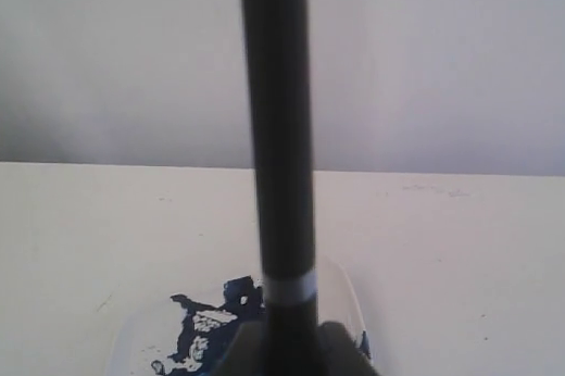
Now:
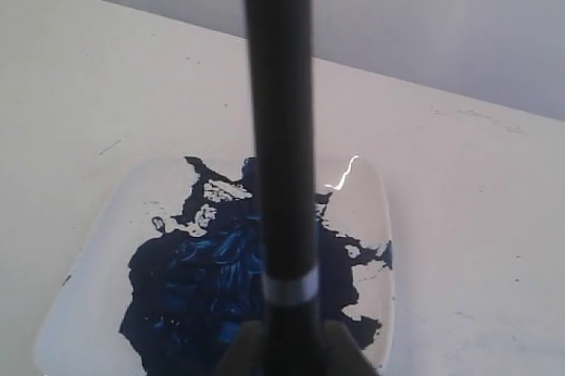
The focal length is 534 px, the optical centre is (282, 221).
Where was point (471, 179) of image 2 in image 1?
[426, 252]
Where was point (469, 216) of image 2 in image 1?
[432, 288]
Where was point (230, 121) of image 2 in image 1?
[207, 250]
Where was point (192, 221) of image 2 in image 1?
[188, 356]
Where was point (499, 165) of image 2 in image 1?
[449, 232]
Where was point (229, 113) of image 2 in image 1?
[205, 243]
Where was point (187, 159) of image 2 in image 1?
[173, 298]
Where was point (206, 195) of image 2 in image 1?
[197, 326]
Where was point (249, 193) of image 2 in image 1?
[234, 316]
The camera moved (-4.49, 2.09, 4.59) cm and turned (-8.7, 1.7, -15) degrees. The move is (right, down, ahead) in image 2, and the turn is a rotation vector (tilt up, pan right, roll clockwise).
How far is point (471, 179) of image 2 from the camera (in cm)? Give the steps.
Match in image 1: (426, 252)
Lens distortion: small
With the camera's turn undone = (426, 252) rotated by (8.7, -1.7, 15) degrees = (407, 206)
Parallax in x = 407 - 471 = -64 px
Pixels from centre = 407 - 282 = 125 px
Depth = (focal length * move right - pixels from centre * move ahead) / parallax = (534 * (-4.49) - 125 * 4.59) / (-64) = (-2397.66 - 573.75) / (-64) = -2971.41 / (-64) = 46.4 cm
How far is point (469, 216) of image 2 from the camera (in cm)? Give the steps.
Match in image 1: (432, 288)
Lens distortion: small
With the camera's turn undone = (432, 288) rotated by (8.7, -1.7, 15) degrees = (402, 241)
Parallax in x = 402 - 469 = -67 px
Pixels from centre = 402 - 282 = 120 px
Depth = (focal length * move right - pixels from centre * move ahead) / parallax = (534 * (-4.49) - 120 * 4.59) / (-67) = (-2397.66 - 550.8) / (-67) = -2948.46 / (-67) = 44.0 cm
